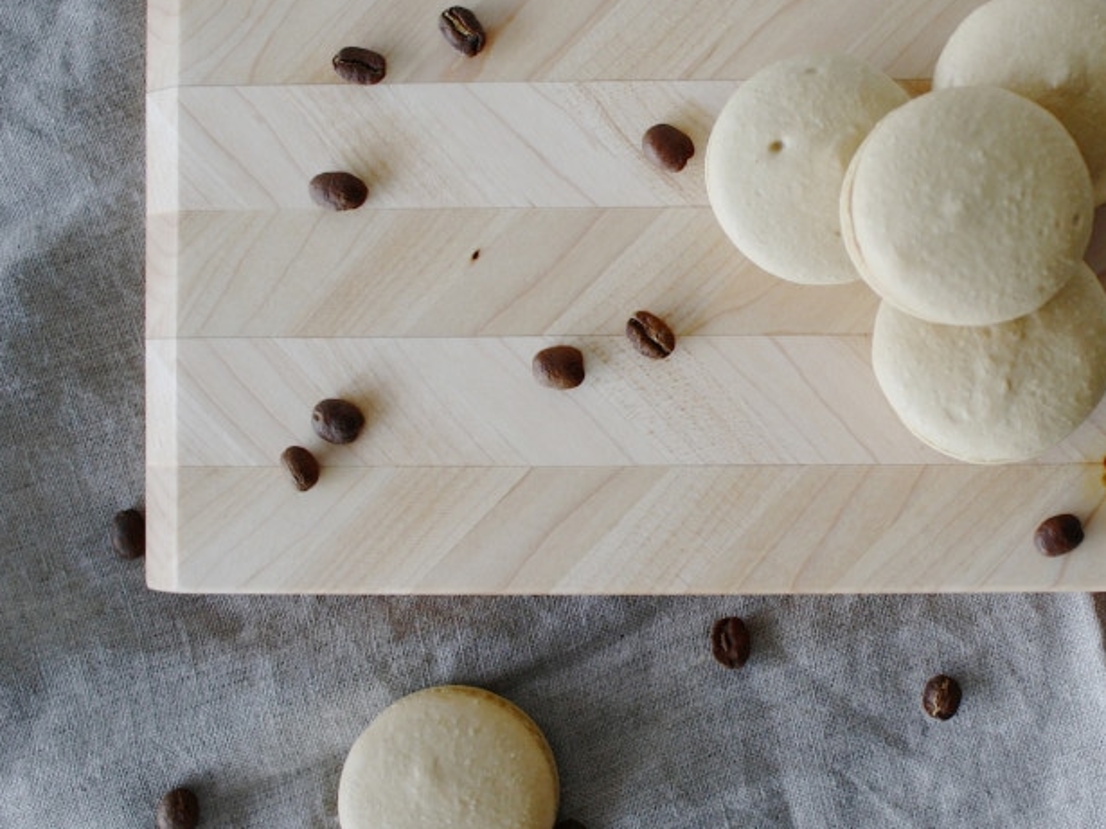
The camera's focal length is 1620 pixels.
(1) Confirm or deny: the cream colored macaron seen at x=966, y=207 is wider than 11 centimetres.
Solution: No.
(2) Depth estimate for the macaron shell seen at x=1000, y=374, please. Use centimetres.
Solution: Approximately 31.6 centimetres.
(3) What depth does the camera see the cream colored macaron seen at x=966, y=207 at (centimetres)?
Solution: Its depth is about 29.9 centimetres.
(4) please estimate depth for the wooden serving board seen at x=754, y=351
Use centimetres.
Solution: Roughly 34.5 centimetres.
